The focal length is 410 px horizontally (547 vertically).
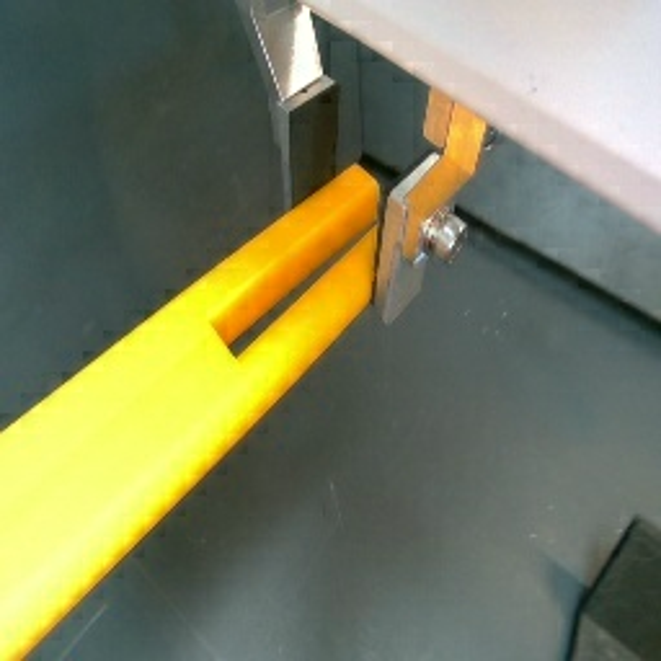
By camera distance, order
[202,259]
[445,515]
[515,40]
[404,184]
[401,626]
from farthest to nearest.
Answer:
[202,259] → [445,515] → [401,626] → [404,184] → [515,40]

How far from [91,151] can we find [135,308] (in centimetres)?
6.0

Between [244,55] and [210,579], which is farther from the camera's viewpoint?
[244,55]

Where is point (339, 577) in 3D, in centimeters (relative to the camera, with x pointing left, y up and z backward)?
(-0.8, -8.6, -19.0)

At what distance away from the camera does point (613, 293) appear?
253 millimetres

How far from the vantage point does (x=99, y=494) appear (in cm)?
9.3

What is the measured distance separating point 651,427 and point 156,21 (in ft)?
1.04

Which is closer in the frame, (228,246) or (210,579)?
(210,579)

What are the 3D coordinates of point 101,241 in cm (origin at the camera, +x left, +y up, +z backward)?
(10.8, 3.4, -19.7)

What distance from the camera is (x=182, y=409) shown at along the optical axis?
0.348ft

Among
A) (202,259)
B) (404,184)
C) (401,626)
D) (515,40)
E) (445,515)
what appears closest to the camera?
(515,40)

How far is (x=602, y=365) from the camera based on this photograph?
0.791 ft

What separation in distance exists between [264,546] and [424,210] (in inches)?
5.62

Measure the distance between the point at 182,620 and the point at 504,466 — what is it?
169 millimetres

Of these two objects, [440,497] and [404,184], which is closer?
[404,184]

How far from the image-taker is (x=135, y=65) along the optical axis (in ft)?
0.68

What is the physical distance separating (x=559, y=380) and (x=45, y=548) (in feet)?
0.82

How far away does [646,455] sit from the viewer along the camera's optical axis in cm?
21.6

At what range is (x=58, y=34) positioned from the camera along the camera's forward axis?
0.19 meters

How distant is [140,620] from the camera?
0.593 ft

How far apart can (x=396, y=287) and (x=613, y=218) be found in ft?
0.66

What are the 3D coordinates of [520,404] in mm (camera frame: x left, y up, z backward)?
(-113, -30, -230)

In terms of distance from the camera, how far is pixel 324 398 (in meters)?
0.23
